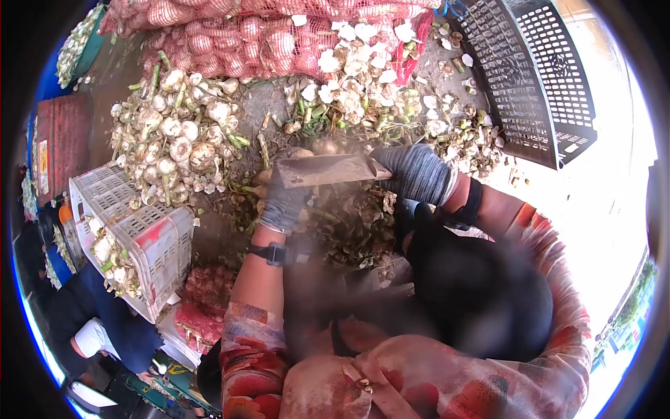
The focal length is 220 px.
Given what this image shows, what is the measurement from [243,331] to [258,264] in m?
0.107

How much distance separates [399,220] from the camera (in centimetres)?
48.9

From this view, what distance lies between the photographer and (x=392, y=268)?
0.616m

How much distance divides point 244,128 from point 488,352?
75.3 cm

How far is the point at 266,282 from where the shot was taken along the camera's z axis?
11.99 inches

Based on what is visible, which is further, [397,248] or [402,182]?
[397,248]

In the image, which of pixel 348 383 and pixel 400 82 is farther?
pixel 400 82

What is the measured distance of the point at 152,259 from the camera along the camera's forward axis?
393 millimetres

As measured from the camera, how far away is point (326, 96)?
0.407 m

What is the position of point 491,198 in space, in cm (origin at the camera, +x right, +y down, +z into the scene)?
(22.3, -2.1, 24.9)

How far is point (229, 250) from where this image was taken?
2.009ft

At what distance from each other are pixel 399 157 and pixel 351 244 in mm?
302

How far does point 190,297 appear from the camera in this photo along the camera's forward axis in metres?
0.600

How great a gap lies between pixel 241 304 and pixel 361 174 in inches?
10.15

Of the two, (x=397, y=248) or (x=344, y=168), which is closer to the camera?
(x=344, y=168)

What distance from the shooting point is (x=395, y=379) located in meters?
0.152

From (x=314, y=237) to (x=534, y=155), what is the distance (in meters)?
0.586

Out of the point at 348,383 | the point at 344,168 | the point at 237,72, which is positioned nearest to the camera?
the point at 348,383

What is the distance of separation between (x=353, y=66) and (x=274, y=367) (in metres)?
0.530

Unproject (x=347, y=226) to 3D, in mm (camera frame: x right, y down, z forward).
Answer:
(26, 29, 506)

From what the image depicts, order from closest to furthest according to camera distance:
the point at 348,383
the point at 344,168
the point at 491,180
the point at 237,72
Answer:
the point at 348,383 < the point at 344,168 < the point at 237,72 < the point at 491,180

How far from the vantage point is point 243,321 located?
0.258 meters

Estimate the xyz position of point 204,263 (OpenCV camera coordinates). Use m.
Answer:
(-0.470, 0.178, 0.645)
